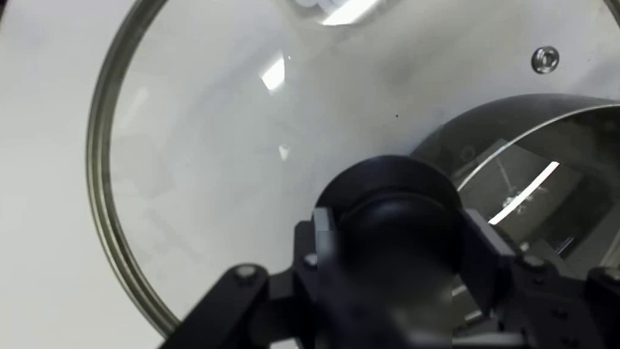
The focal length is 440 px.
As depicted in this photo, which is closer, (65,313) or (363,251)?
(363,251)

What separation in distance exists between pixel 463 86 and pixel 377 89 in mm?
68

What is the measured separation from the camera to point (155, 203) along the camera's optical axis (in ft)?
1.11

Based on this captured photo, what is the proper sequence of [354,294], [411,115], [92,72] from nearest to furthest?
[354,294] → [92,72] → [411,115]

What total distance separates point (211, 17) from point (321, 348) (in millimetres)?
261

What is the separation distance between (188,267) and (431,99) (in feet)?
0.77

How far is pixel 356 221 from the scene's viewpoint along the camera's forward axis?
5.96 inches

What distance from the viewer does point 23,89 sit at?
0.995 feet

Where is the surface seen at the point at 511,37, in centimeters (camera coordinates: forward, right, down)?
(33.6, 15.2, -10.3)

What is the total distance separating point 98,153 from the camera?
19.2 cm

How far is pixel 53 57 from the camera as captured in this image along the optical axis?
300 millimetres

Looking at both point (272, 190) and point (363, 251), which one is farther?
point (272, 190)

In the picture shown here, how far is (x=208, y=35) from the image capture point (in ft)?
1.01

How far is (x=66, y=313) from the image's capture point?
35.1 centimetres

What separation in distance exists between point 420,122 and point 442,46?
5.8 cm

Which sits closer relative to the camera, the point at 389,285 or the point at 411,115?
the point at 389,285

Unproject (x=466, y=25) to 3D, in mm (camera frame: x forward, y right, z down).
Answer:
(331, 116, -111)

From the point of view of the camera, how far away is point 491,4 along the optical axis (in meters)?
0.33

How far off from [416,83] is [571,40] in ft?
0.41

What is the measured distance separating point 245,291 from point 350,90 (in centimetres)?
24.8

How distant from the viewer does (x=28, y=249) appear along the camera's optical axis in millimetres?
332

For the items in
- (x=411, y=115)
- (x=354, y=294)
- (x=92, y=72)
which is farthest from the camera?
(x=411, y=115)

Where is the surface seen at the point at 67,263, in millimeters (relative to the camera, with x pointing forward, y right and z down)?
(340, -187, 69)
